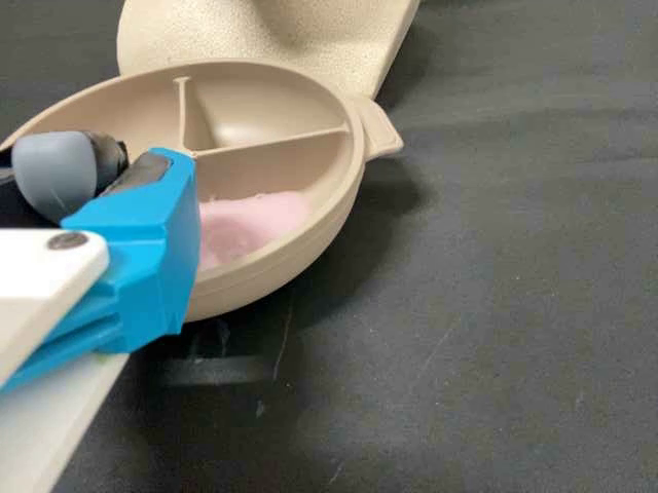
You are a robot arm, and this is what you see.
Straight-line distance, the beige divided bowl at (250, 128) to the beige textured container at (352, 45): eighty-three millimetres.
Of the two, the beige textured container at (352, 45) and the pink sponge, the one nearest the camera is the pink sponge.
